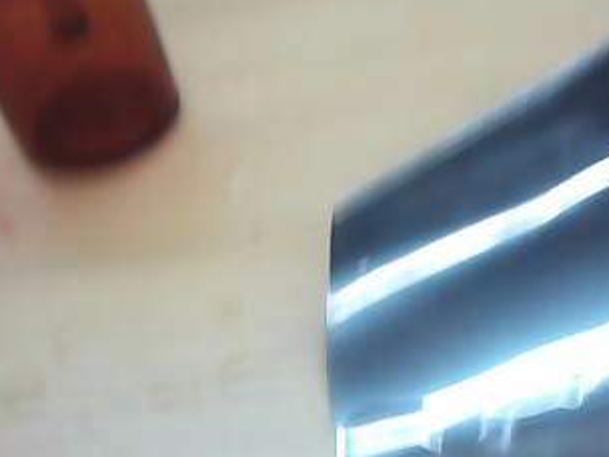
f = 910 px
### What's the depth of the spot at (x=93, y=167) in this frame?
~272 mm

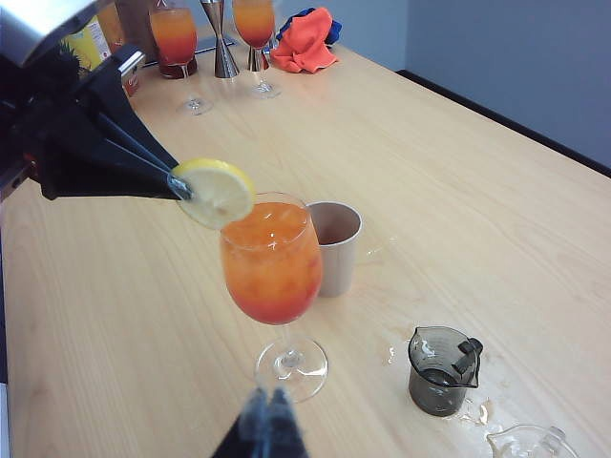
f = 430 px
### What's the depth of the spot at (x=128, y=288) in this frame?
~538 mm

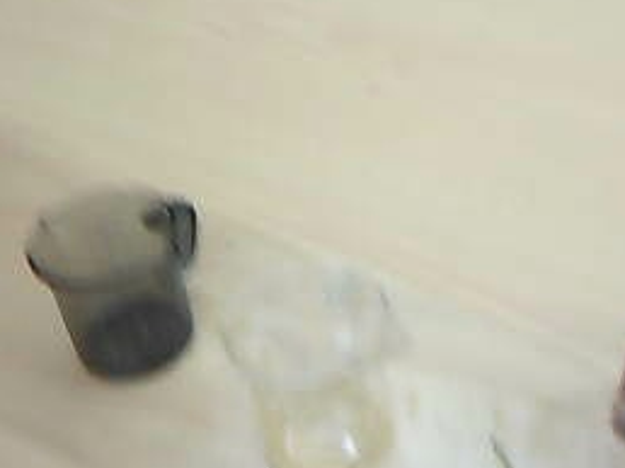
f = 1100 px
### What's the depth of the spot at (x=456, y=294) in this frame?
~486 mm

